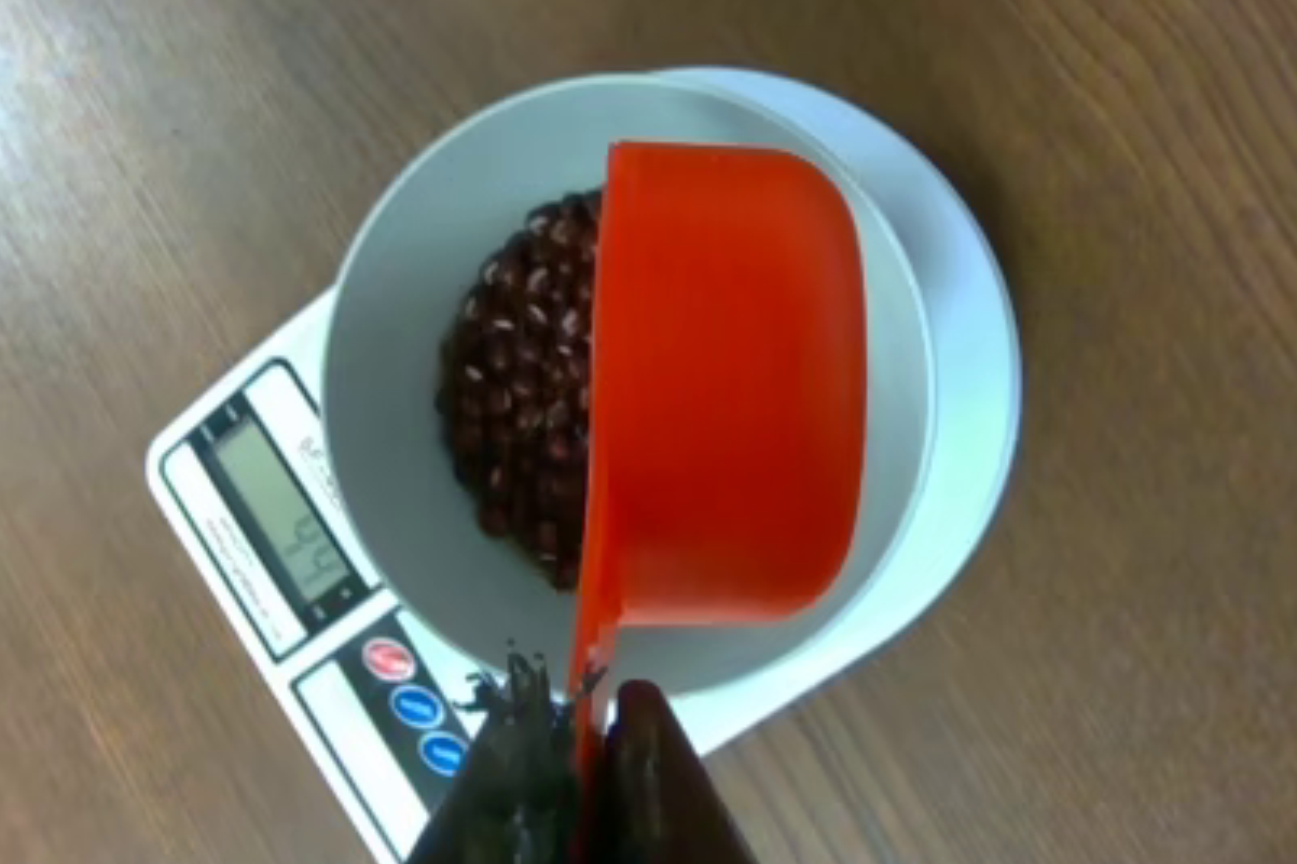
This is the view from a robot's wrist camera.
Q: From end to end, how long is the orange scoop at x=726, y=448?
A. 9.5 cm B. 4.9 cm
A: B
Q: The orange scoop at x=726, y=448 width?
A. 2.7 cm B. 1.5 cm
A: A
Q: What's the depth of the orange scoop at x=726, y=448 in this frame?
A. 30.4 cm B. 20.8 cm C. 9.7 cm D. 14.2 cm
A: C
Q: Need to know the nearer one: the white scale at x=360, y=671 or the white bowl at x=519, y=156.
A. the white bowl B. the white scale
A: A
